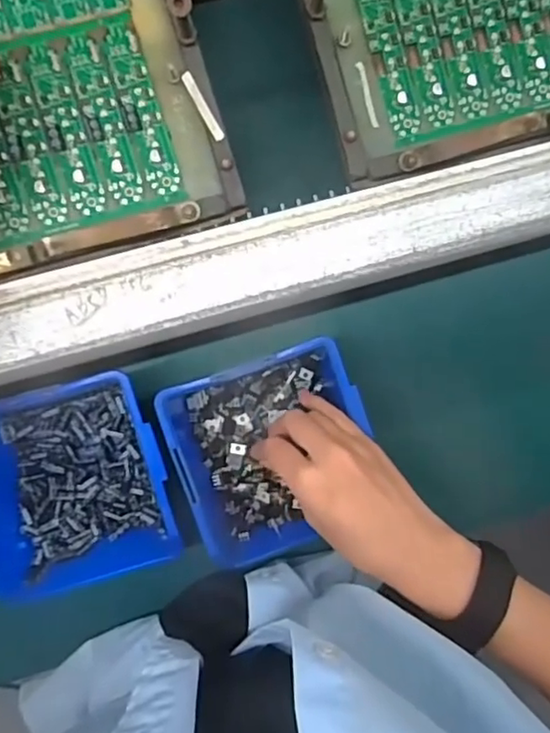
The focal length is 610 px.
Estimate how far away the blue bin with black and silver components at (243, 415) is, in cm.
41.3
